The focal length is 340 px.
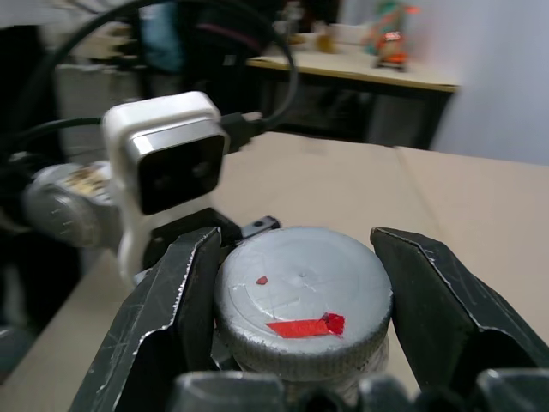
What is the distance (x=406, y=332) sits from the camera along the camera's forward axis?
0.08 m

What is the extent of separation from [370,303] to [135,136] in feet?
0.35

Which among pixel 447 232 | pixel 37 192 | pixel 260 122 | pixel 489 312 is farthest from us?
pixel 447 232

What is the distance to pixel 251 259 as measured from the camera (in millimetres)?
93

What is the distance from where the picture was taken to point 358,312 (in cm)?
7.8

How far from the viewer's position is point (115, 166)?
0.14 metres

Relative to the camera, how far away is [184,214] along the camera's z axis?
0.618 ft

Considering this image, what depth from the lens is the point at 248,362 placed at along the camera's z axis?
0.07 m

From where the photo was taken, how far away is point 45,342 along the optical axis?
9.81 inches

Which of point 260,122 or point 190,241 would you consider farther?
point 260,122

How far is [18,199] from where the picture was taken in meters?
0.26

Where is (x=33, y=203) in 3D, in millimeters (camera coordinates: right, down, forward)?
(-179, 0, 251)

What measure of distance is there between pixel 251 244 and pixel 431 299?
0.05 m

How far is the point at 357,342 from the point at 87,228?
0.737ft

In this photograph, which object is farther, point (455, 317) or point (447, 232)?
point (447, 232)

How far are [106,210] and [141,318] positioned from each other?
18.9cm

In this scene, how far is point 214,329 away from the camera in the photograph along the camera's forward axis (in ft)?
0.29

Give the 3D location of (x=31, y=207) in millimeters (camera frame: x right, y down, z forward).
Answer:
(-182, 3, 254)

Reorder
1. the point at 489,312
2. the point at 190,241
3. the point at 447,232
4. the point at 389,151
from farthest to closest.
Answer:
the point at 389,151 > the point at 447,232 > the point at 190,241 > the point at 489,312

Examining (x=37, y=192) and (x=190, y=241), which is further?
(x=37, y=192)

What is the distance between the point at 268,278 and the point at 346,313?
0.02 metres

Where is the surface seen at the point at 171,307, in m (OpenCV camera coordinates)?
(-0.019, 0.019, 0.062)
